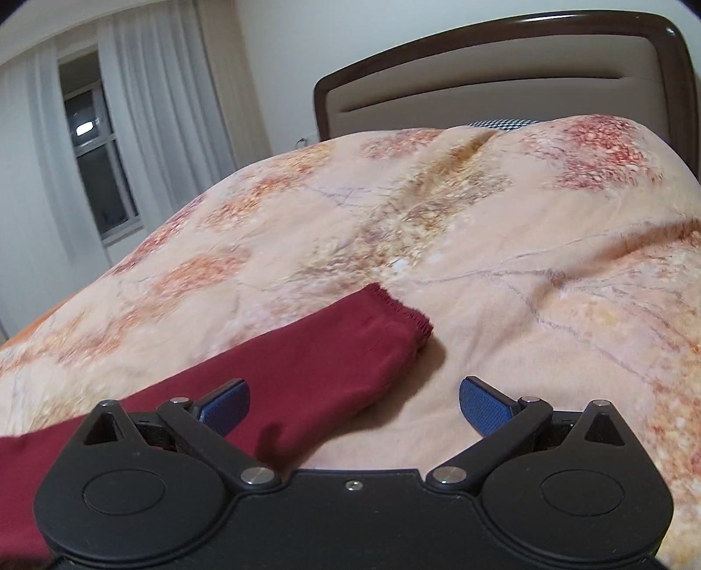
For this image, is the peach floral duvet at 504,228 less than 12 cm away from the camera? No.
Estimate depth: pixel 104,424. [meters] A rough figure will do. I'd say 0.07 m.
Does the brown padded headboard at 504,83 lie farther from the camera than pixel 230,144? No.
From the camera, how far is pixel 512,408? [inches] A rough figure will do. Maybe 3 in.
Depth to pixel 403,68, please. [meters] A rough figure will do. Maybe 1.07 m.
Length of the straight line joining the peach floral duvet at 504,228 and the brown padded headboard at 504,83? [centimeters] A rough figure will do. Straight line: 92 cm.
